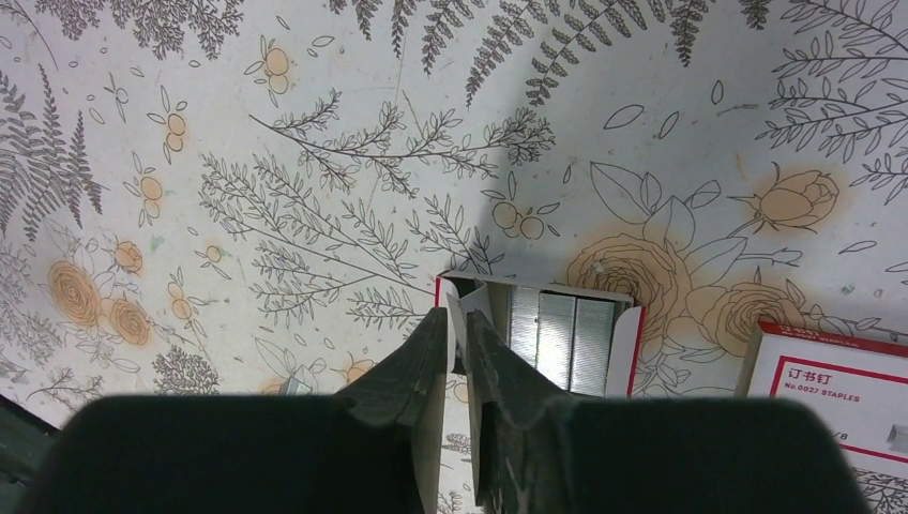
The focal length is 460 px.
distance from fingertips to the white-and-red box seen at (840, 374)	0.114m
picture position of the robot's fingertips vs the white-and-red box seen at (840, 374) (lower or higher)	higher
